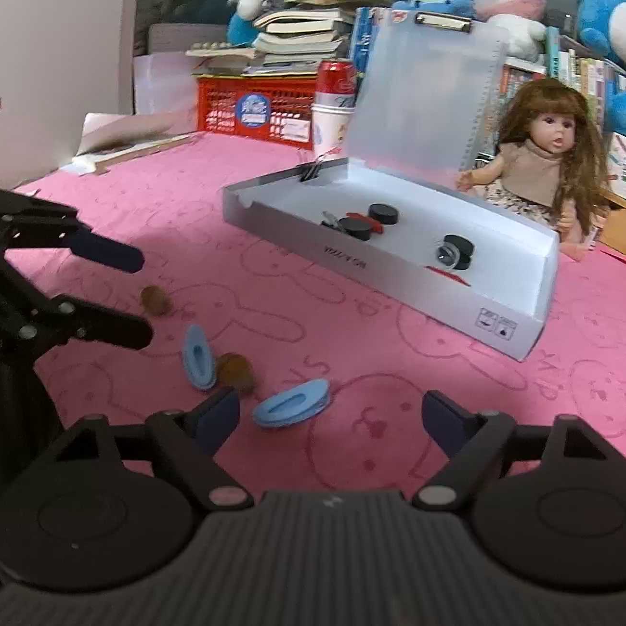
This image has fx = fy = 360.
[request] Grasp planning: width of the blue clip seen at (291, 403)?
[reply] 1.7 cm
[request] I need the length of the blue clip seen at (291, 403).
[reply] 3.9 cm
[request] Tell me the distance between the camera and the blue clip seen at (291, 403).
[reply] 16.5 cm
